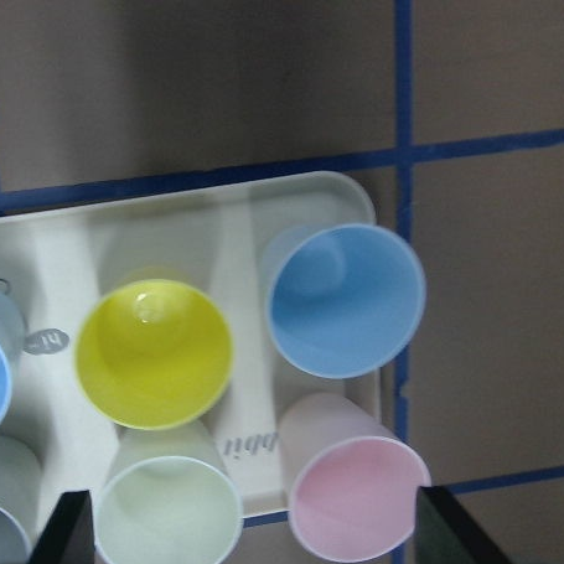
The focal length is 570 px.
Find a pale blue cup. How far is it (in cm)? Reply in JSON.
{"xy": [345, 284], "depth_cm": 33.4}
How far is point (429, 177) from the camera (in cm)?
34.6
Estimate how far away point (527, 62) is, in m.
0.334
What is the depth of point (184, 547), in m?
0.304
